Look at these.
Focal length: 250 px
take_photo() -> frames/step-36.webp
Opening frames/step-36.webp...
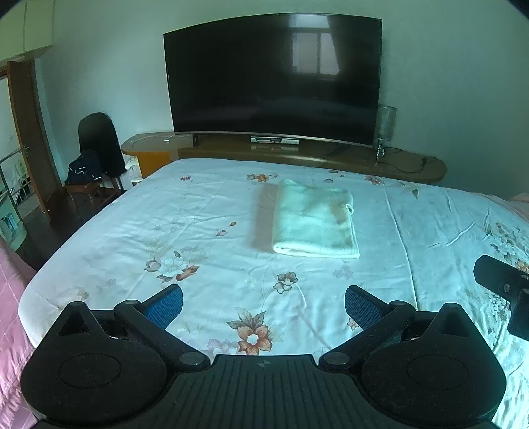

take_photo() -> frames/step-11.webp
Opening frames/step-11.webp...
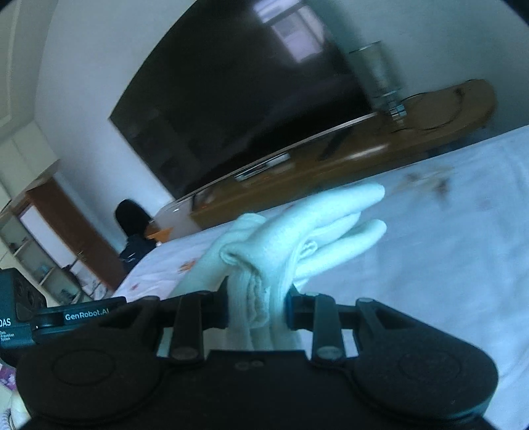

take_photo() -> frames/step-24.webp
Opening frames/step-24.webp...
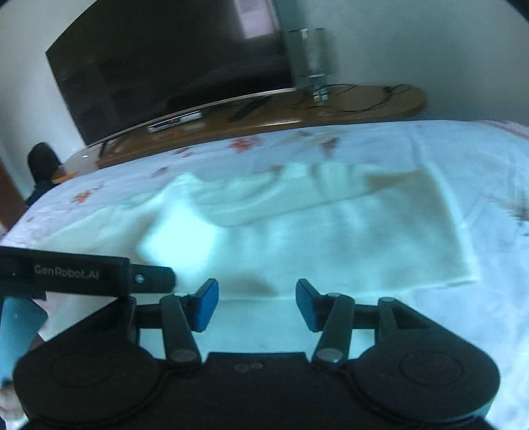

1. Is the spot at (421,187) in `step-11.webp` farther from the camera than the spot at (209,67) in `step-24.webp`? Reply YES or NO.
NO
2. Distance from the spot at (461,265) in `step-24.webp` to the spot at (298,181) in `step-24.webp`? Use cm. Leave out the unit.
20.9
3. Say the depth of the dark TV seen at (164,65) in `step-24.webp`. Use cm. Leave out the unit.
79.2
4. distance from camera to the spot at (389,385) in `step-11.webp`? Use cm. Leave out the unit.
4.1
